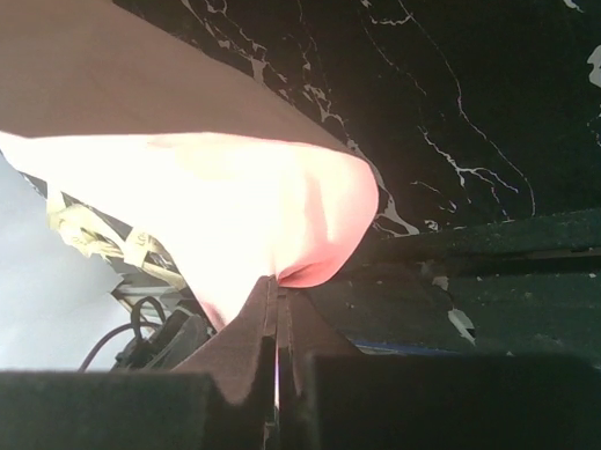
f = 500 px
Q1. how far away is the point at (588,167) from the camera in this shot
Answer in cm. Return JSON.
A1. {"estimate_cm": 16.8}

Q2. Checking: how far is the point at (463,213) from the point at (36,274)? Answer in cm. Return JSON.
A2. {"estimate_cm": 74.3}

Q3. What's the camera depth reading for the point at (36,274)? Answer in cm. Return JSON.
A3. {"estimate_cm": 77.4}

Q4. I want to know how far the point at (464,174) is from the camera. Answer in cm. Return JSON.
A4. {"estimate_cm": 20.2}

